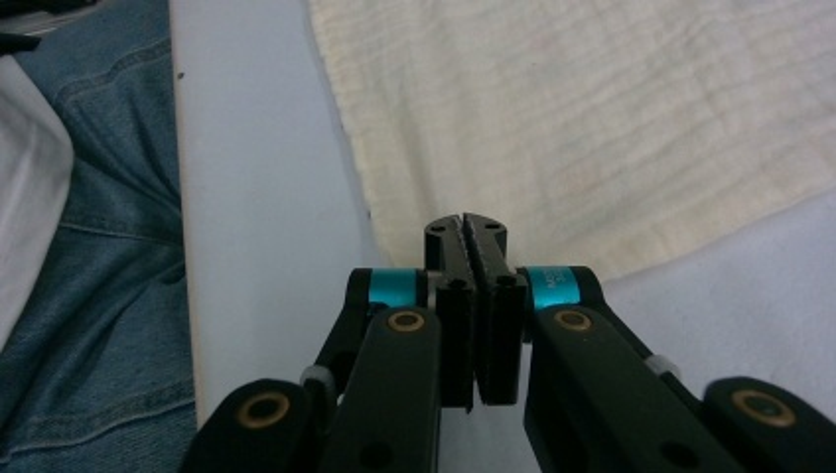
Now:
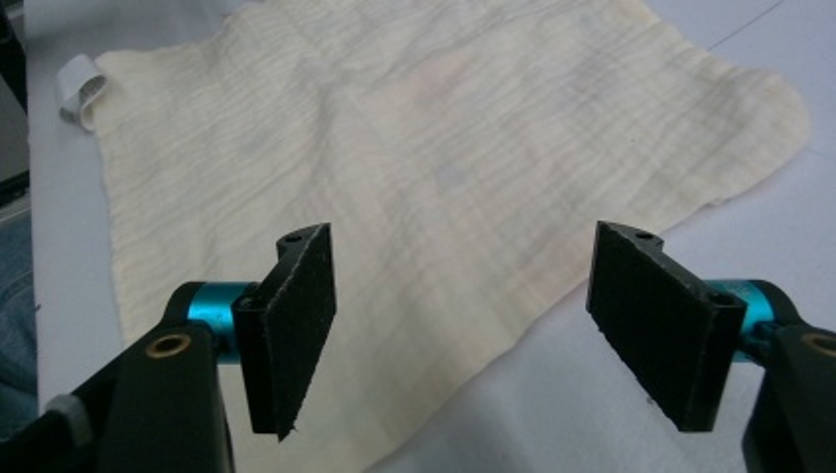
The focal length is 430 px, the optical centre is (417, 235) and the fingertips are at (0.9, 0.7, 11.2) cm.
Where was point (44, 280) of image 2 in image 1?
[187, 45]
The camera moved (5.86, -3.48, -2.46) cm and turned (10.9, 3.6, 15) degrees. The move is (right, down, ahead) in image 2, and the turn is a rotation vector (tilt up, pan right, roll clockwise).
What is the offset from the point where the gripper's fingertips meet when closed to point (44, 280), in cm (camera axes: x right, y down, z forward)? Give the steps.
Same point in image 1: (187, 45)
Lens distortion: small
With the camera's turn undone = (187, 45) rotated by (-10.9, -3.6, -15) degrees = (133, 197)
Disparity in x = 133 - 44 = 89 px
Pixels from centre = 133 - 417 = -284 px
Depth = (focal length × move right - pixels from centre × move ahead) / disparity = (430 × 5.86 - (-284) × (-2.46)) / 89 = (2519.8 - 698.64) / 89 = 1821.16 / 89 = 20.5 cm
Right of the camera ≈ -18.0 cm
Down from the camera ≈ 2.2 cm
From the fingertips = (right, down, depth) - fingertips = (-18.0, 2.2, 20.5) - (0.9, 0.7, 11.2) = (-18.9, 1.5, 9.3) cm
Would the fingertips close on that exact spot? no
